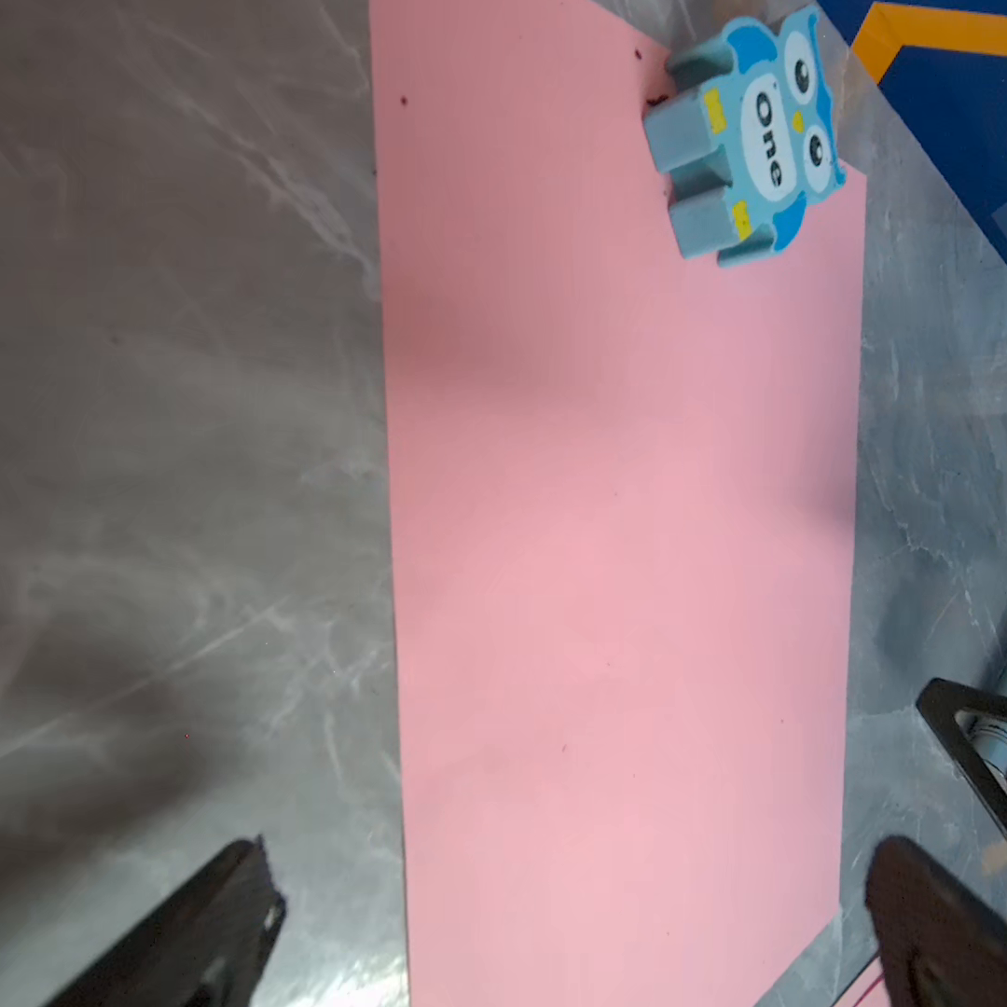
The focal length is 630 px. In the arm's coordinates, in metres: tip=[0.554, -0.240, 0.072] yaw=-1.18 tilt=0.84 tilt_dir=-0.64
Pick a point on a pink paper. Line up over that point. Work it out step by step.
Pink paper: pixel (619, 550)
Where the gripper would land: (413, 764)
Gap right in the image ≈ 0.061 m
Gap up in the image ≈ 0.037 m
Image right, in the arm's axes = (cos(yaw), sin(yaw)) = (cos(-1.18), sin(-1.18)) = (0.381, -0.925)
Image up, in the arm's axes = (-sin(yaw), cos(yaw)) = (0.925, 0.381)
Move = gap right · image right + gap up · image up = 0.061 · (0.381, -0.925) + 0.037 · (0.925, 0.381) = (0.057, -0.042) m
Target = tip + move = (0.554, -0.240) + (0.057, -0.042) = (0.611, -0.282) m
Length of the move = √(0.057² + (-0.042)²) = 0.071 m
Lined up before moving (within 0.02 m)? 0.071 ≥ 0.02, so no
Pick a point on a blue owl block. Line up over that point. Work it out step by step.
Blue owl block: pixel (750, 133)
Where the gripper would land: (413, 764)
Gap right in the image ≈ 0.088 m
Gap up in the image ≈ 0.138 m
Image right, in the arm's axes = (cos(yaw), sin(yaw)) = (cos(-1.18), sin(-1.18)) = (0.381, -0.925)
Image up, in the arm's axes = (-sin(yaw), cos(yaw)) = (0.925, 0.381)
Move = gap right · image right + gap up · image up = 0.088 · (0.381, -0.925) + 0.138 · (0.925, 0.381) = (0.161, -0.029) m
Target = tip + move = (0.554, -0.240) + (0.161, -0.029) = (0.715, -0.269) m
Length of the move = √(0.161² + (-0.029)²) = 0.164 m
Lined up before moving (within 0.02 m)? 0.164 ≥ 0.02, so no
